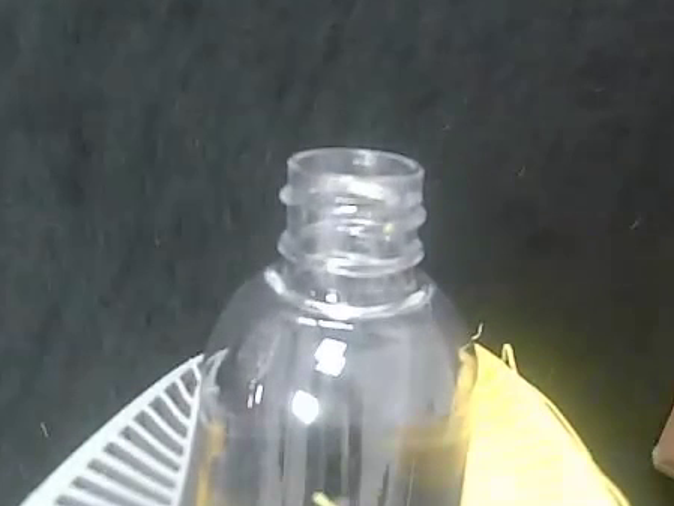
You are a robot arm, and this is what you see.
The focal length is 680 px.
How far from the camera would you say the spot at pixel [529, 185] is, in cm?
18.2

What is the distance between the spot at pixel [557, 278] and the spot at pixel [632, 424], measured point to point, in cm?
4.2

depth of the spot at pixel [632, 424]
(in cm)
17.7

